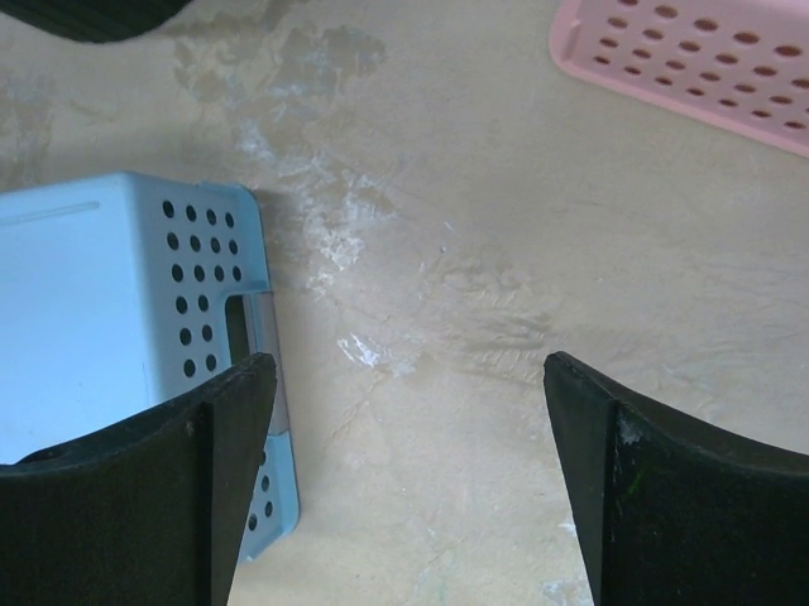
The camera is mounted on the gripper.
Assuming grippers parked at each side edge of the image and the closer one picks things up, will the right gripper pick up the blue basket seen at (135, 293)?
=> no
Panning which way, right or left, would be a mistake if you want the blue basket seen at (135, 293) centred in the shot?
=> right
